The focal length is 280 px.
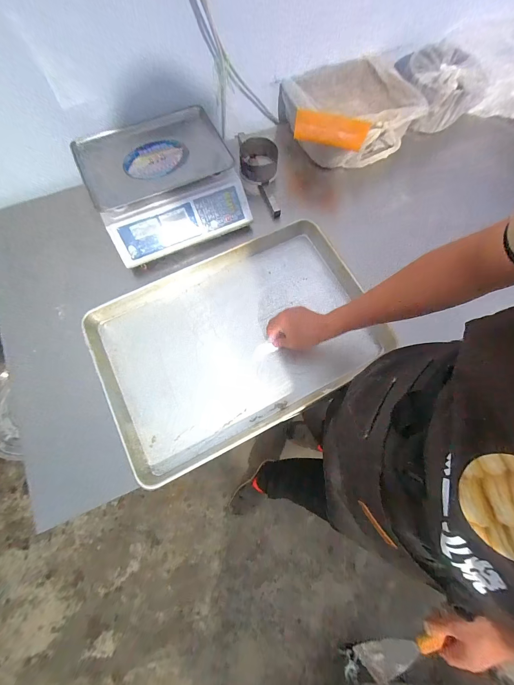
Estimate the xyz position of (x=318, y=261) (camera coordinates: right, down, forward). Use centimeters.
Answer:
(15.7, -20.5, 70.2)

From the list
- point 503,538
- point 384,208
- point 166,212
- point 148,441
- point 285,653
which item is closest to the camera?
point 503,538

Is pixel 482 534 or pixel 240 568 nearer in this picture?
pixel 482 534

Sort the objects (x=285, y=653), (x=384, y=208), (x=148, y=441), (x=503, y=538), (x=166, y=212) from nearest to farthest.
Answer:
(x=503, y=538), (x=148, y=441), (x=166, y=212), (x=384, y=208), (x=285, y=653)

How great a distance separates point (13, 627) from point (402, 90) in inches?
91.34

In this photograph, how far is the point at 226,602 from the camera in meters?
1.145

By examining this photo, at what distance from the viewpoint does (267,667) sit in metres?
1.074

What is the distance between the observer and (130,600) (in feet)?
3.702

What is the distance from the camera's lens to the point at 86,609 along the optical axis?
111.5cm

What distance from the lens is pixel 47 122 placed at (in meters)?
0.633

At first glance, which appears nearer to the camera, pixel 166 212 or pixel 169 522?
pixel 166 212

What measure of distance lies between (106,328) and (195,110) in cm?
59.1

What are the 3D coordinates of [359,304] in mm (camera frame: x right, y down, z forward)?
(184, -68, 499)

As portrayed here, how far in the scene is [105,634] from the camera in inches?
43.32

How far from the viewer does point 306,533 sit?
1.205 meters

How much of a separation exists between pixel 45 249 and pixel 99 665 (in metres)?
1.537

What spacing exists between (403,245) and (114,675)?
6.004 ft

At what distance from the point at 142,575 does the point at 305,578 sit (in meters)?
0.690

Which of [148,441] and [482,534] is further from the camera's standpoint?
[148,441]

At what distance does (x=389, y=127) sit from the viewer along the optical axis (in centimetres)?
71.6

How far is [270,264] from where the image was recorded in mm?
704

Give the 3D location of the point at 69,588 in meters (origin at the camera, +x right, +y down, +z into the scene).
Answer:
(-0.773, 1.014, 1.139)

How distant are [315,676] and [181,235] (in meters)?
1.631
